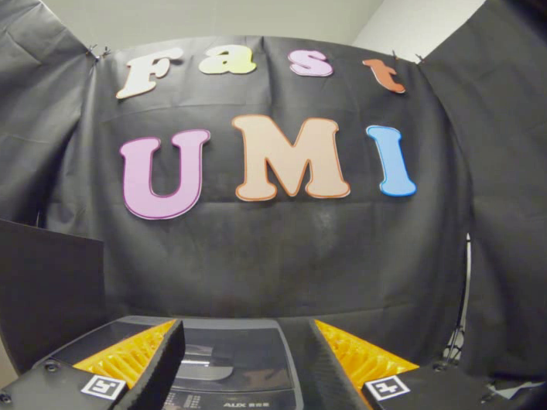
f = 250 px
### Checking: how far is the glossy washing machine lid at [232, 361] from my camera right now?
308 mm.

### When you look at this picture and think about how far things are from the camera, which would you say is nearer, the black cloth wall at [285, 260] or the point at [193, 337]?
The point at [193, 337].

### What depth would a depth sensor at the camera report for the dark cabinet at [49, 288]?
262 mm.

